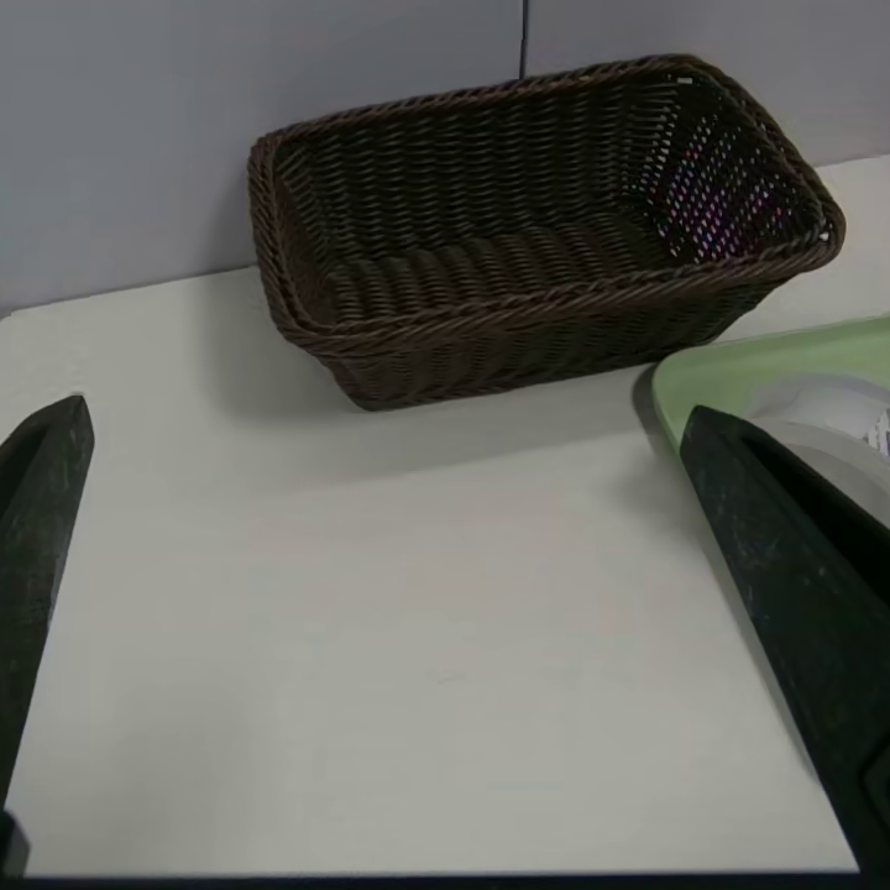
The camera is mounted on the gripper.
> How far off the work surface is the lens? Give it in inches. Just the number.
14.7
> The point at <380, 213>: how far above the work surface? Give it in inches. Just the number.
1.7
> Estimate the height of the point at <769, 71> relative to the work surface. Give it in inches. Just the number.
3.3
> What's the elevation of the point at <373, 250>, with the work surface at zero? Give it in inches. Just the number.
0.7
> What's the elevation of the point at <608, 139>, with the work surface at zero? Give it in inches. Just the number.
2.7
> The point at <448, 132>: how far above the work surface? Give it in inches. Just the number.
3.6
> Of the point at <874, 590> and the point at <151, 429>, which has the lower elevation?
point at <151, 429>
